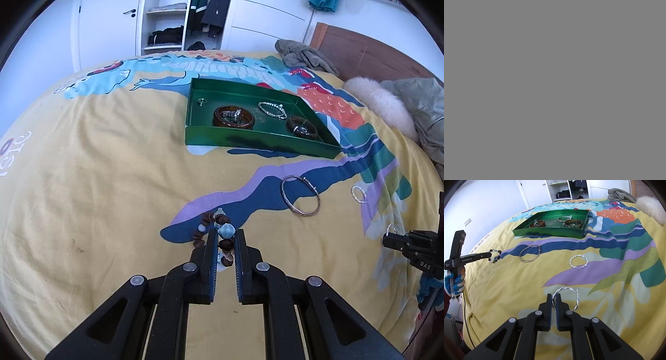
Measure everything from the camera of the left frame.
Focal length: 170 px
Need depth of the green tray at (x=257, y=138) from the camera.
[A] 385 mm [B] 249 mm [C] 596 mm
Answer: [B]
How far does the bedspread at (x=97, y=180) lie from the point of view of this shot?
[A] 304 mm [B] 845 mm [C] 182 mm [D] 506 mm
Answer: [C]
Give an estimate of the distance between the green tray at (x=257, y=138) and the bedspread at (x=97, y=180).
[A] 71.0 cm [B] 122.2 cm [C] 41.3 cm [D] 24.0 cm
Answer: [D]
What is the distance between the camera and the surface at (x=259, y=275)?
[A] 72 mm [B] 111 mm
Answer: [A]
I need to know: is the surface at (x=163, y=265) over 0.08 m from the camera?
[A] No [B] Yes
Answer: [B]
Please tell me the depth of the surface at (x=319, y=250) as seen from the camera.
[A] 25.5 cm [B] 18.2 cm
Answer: [B]
